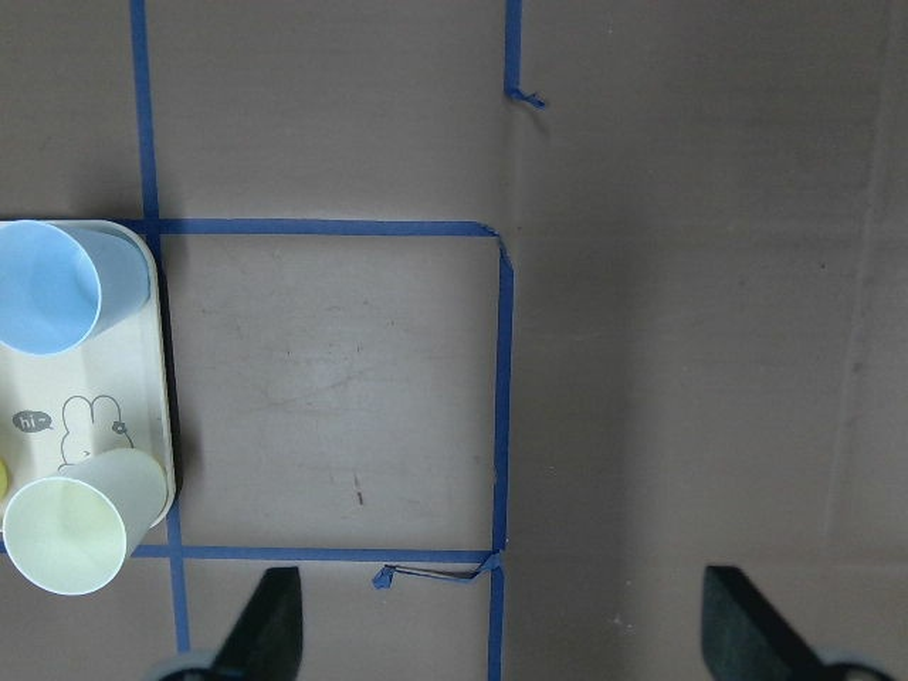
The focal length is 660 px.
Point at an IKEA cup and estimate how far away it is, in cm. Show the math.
Position in the image: (74, 280)
Edge pixels: (75, 226), (75, 346)
Span in the image = 346 - 226 = 120 px
Real span ≈ 7.3 cm
Depth = focal length × real span / span in the image = 660 × 7.3 / 120 = 40.1 cm
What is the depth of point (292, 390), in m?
0.464
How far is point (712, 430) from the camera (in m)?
0.465
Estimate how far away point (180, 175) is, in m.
0.437
